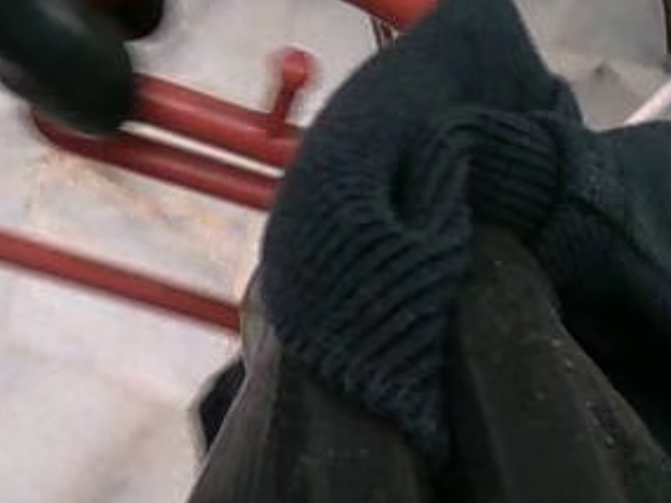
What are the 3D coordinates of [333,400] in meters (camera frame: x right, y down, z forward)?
(0.000, 0.010, 0.062)

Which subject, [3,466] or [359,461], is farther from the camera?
[3,466]

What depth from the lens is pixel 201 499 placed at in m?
0.062

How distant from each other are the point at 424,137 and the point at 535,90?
0.024m

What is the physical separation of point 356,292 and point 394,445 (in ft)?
0.038

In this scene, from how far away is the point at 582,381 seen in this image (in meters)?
0.065

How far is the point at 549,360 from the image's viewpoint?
0.065m

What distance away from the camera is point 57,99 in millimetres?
138

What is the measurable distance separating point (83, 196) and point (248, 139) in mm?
830

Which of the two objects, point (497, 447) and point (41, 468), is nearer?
point (497, 447)

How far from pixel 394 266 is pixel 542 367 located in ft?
0.040

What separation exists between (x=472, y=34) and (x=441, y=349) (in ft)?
0.165

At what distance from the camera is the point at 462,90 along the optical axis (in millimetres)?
98

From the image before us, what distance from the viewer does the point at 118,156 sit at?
0.153 metres

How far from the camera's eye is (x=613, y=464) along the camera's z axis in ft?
0.198

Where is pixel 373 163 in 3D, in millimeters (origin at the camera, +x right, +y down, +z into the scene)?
(3, -7, 77)

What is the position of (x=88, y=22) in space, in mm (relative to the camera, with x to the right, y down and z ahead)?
(-35, -32, 136)

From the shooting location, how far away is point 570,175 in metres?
0.095

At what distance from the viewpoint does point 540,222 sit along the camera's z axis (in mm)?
95
